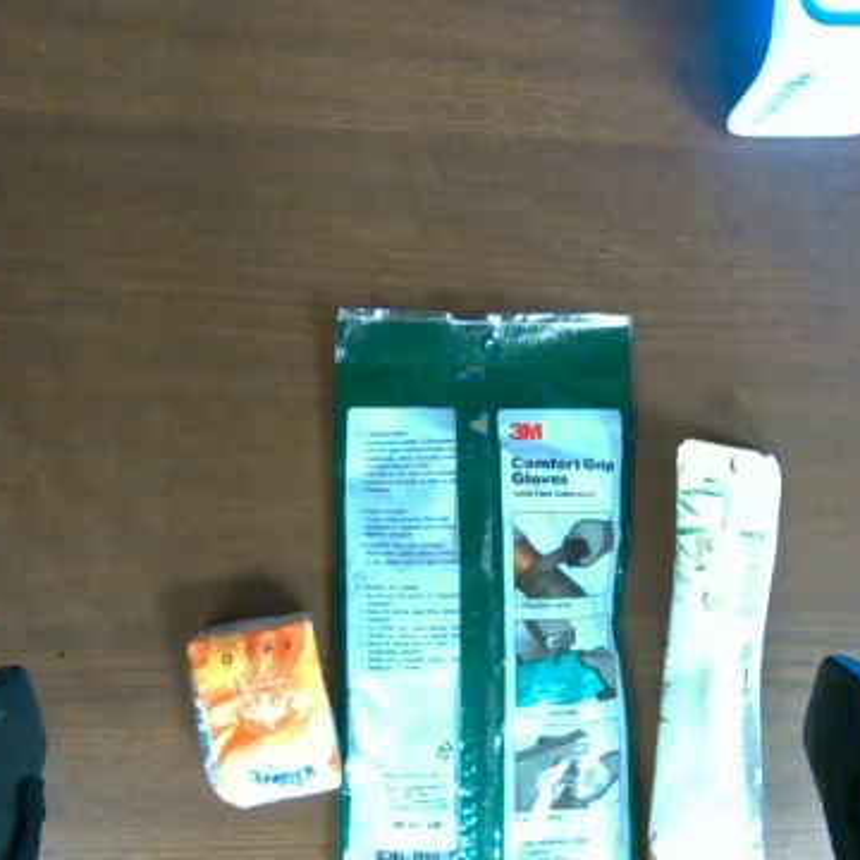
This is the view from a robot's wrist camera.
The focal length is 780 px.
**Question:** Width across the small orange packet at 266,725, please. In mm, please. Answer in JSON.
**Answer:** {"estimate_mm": 56}

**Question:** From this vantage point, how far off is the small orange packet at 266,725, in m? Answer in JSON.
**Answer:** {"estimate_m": 0.327}

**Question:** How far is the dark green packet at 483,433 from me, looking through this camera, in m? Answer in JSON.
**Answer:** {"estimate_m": 0.361}

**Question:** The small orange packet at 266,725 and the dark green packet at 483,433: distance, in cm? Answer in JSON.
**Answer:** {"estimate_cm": 15.9}

